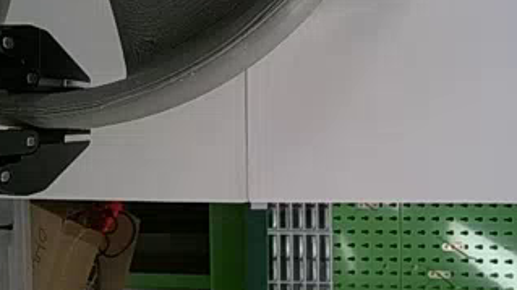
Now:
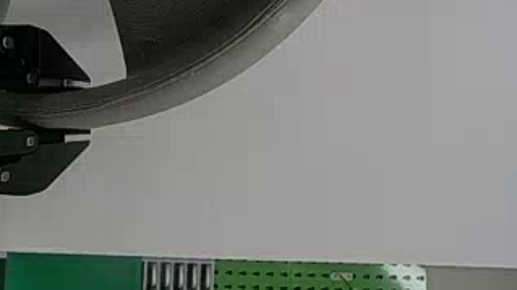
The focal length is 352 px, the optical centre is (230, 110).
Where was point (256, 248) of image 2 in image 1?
[506, 162]
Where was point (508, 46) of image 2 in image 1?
out of view
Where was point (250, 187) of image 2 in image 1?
[498, 104]
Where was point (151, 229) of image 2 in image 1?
[404, 149]
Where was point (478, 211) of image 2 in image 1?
out of view
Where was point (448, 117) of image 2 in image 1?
out of view
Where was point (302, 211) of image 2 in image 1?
out of view
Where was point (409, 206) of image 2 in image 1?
out of view
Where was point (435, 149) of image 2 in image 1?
out of view
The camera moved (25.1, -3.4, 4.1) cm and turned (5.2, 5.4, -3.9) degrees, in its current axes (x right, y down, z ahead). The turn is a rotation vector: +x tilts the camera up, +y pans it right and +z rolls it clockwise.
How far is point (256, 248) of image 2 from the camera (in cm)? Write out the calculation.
Same point in image 1: (506, 162)
Lens distortion: small
Without the rotation = (506, 162) rotated by (-5.2, -5.4, 3.9) degrees = (456, 208)
Shift in x = 456 − 256 = 200 px
Pixels from centre = 456 − 230 = 226 px
Depth = (focal length × move right − pixels from centre × move ahead) ÷ shift = (352 × 25.1 − 226 × 4.1) ÷ 200 = (8835.2 − 926.6) ÷ 200 = 7908.6 ÷ 200 = 39.5 cm
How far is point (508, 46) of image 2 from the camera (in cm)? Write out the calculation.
Same point in image 1: out of view, so can't triangulate
Depth by eye ≈ 39.9 cm
